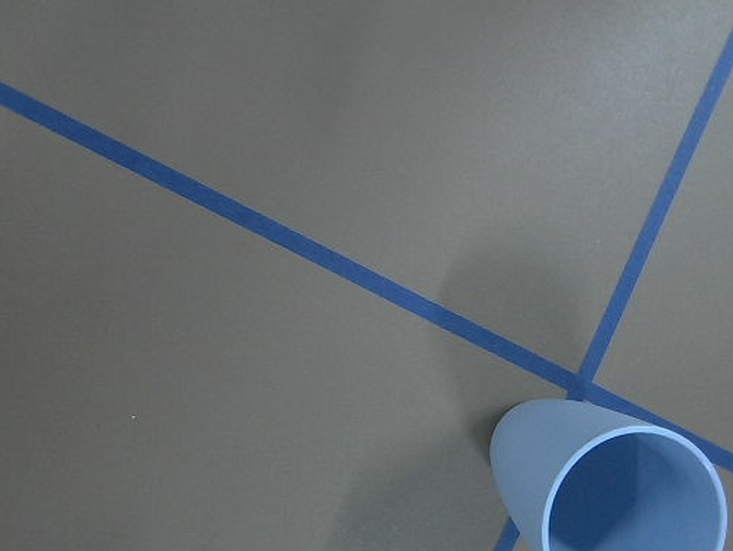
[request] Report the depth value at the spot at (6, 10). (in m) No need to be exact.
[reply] Approx. 0.33 m
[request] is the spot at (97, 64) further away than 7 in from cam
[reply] Yes
